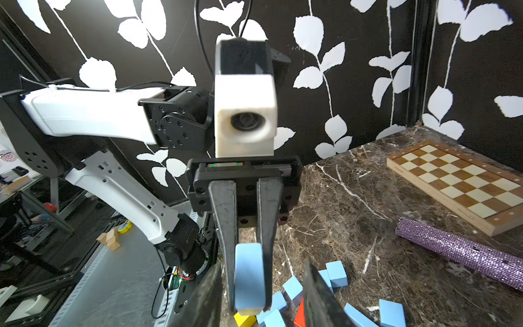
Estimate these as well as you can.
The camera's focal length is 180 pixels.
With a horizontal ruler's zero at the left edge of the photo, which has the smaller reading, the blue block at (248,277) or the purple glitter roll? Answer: the blue block
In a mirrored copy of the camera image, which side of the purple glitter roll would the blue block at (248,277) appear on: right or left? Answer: right
